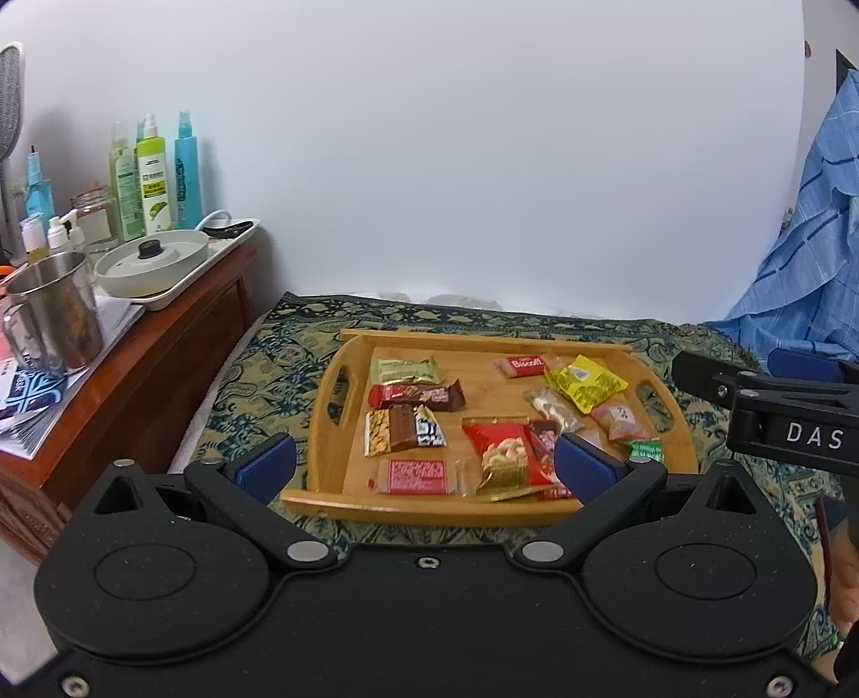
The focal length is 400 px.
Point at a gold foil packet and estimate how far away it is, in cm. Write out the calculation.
Location: (386, 371)
Edges: (370, 371), (440, 370)
Span in the image = √((440 − 370)² + (371 − 370)²) = 70 px
Physical span ≈ 7.6 cm
Depth = focal length × physical span ÷ span in the image = 400 × 7.6 ÷ 70 = 43.4 cm
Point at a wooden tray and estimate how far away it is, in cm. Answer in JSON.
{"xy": [338, 466], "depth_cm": 31.5}
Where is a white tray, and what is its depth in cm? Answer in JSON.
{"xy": [219, 248], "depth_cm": 48.1}
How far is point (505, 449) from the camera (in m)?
0.301
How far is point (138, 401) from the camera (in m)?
0.303
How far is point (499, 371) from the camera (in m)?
0.455
